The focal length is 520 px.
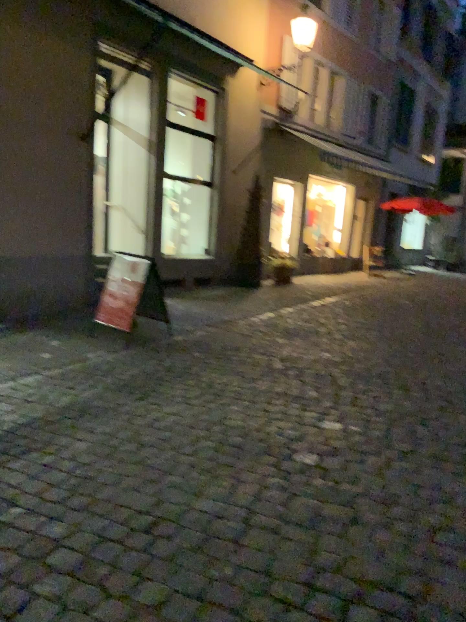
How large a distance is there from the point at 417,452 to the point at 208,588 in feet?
5.43

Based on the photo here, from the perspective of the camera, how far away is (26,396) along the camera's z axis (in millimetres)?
4148

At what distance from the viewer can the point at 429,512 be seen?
2.41 meters

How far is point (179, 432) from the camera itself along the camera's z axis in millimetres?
3408

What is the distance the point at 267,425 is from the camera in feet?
11.6

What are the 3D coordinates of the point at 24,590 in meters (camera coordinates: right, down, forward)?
(-0.78, 1.07, 1.93)

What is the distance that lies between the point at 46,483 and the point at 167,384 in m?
1.75

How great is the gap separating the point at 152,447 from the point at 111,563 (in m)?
1.11

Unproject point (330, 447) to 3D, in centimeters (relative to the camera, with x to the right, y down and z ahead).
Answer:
(60, 88, 316)

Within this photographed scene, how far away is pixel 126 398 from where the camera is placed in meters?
4.08

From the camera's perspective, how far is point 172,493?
2.62 meters

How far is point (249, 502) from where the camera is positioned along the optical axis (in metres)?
2.52

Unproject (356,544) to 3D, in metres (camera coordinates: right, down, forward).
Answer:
(0.52, 1.01, 2.17)

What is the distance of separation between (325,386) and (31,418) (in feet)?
7.62

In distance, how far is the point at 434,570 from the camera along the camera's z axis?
6.54 feet

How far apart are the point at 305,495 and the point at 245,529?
16.8 inches

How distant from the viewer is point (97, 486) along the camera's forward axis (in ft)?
8.91
